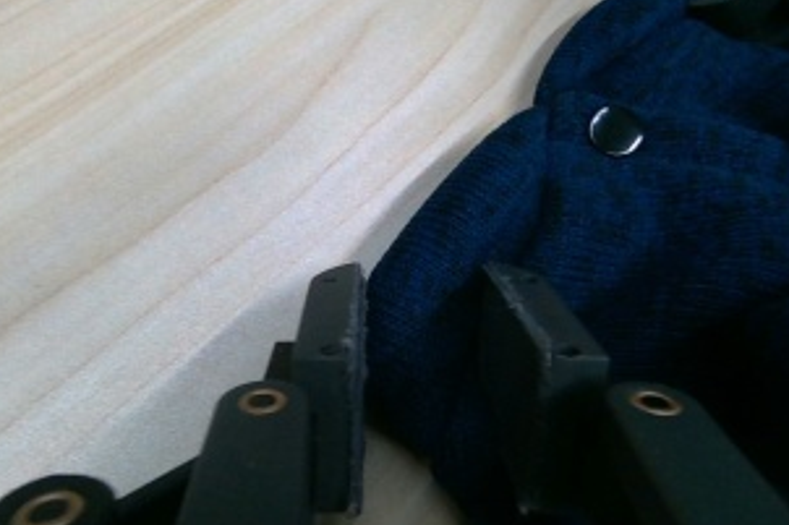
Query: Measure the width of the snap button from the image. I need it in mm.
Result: About 11 millimetres
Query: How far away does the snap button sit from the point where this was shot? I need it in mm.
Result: About 112 millimetres
